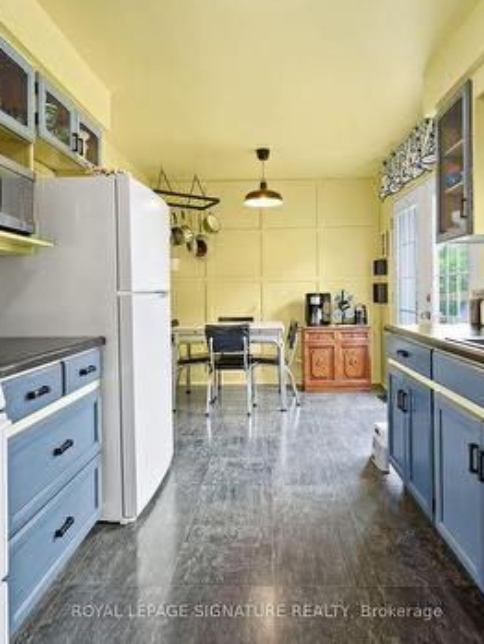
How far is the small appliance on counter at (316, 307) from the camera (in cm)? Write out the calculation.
Edges: (317, 292), (317, 326)
Physical size ~ 37.1 cm
Apparent size = 326 - 292 = 34 px
Focal length ~ 500 px
Distance = focal length * physical size / apparent size = 500 * 37.1 / 34 = 545.6 cm
